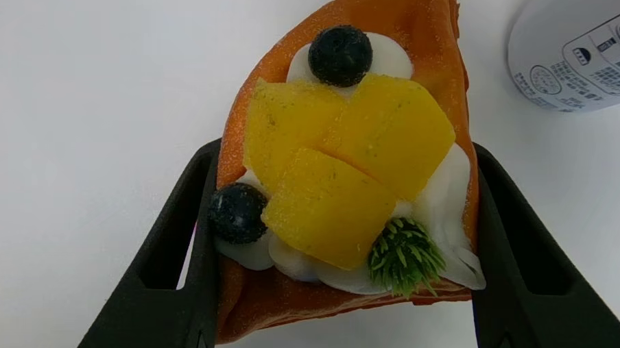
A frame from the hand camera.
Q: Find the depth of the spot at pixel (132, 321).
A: The depth is 80 mm.
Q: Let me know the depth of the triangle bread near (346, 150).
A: Roughly 90 mm from the viewpoint.
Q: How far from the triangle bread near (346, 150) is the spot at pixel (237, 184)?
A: It's about 26 mm.
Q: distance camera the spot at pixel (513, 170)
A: Estimated at 191 mm.
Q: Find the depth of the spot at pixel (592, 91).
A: That's 152 mm.
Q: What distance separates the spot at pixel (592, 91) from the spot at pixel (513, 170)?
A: Straight line: 48 mm.
